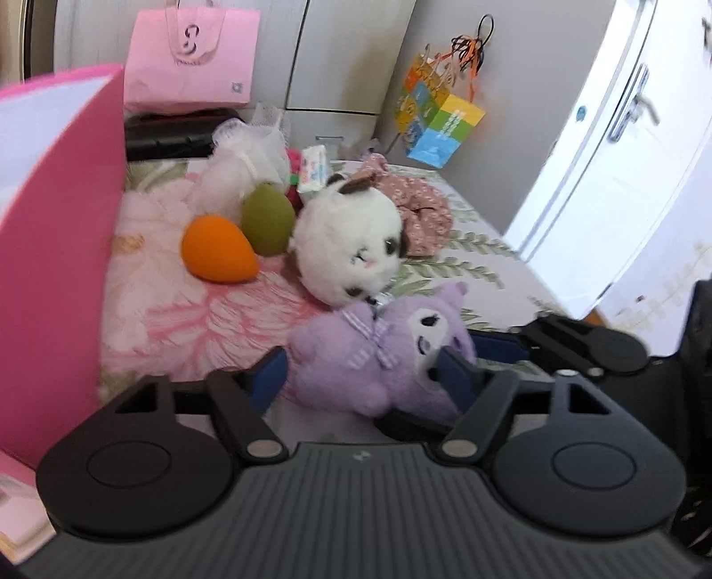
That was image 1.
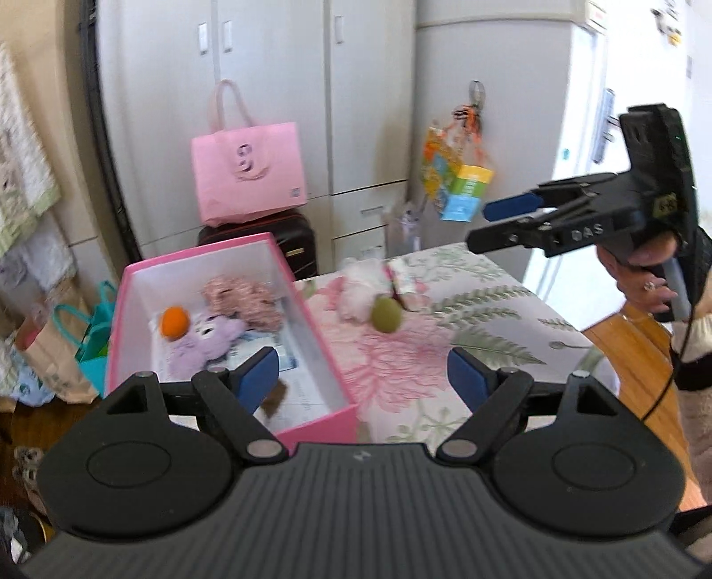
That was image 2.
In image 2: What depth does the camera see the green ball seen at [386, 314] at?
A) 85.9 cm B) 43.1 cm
B
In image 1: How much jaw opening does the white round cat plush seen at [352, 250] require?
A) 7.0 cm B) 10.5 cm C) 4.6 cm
A
